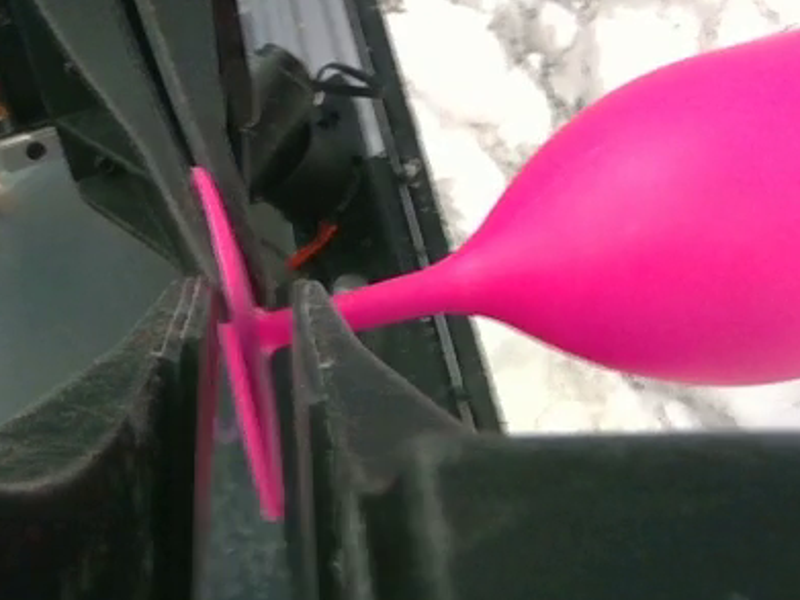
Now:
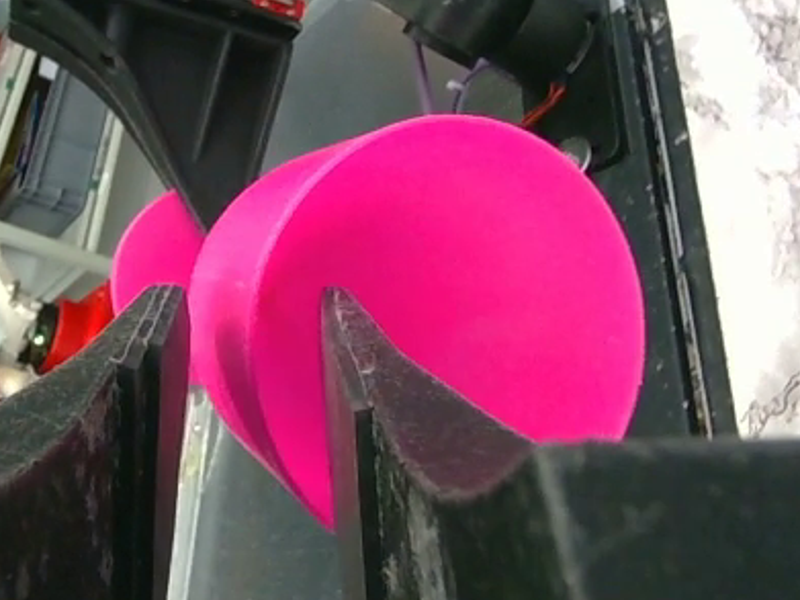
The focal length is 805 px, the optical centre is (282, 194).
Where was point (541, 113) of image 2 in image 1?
[314, 250]
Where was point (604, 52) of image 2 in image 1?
[370, 192]
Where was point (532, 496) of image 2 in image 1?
on the gripper
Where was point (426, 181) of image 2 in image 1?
moved
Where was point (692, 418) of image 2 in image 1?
hidden
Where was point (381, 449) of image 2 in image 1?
on the gripper
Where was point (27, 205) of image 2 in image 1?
out of view
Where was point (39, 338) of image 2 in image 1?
out of view
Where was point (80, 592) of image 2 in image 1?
on the gripper
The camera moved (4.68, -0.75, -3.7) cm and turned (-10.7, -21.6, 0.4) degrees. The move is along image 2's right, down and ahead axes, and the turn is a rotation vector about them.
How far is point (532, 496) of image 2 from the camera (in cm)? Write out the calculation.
Same point in image 1: it moves with the camera, so can't triangulate
Estimated depth ≈ 3.1 cm
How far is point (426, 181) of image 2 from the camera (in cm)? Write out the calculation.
Same point in image 1: it moved, so can't triangulate
Estimated depth ≈ 16.6 cm
